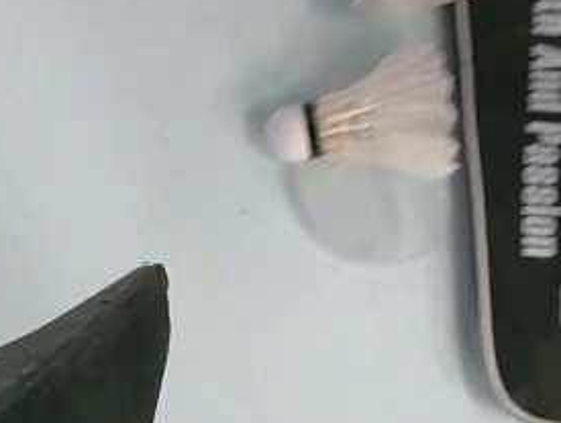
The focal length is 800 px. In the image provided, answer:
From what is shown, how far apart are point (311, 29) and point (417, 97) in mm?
74

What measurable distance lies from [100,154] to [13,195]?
1.59 inches

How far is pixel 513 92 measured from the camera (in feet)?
1.279

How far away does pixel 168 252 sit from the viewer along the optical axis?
0.370m

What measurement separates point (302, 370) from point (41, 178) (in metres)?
0.147

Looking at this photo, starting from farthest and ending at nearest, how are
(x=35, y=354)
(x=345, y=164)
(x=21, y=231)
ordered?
(x=345, y=164) > (x=21, y=231) > (x=35, y=354)

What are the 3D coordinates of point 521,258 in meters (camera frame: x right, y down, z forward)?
(0.120, 0.023, 0.386)

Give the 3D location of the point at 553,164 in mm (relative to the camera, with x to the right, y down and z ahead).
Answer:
(138, -24, 389)

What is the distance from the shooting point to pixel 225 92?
0.378 meters

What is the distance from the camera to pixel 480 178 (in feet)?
1.276

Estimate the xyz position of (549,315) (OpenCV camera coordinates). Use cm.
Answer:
(13.3, 5.2, 38.4)

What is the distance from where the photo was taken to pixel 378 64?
39.4cm

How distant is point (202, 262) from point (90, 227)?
0.052m

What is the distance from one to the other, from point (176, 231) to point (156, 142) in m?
0.042

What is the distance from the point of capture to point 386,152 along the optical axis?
35.8 cm

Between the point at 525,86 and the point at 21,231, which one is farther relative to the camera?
the point at 525,86

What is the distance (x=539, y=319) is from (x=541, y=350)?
0.015 m

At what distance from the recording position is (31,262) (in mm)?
358

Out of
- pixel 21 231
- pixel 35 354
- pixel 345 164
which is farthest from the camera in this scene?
pixel 345 164

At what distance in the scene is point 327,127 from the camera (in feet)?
1.176

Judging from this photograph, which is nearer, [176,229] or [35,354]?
[35,354]

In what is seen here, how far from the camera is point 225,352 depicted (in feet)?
1.227
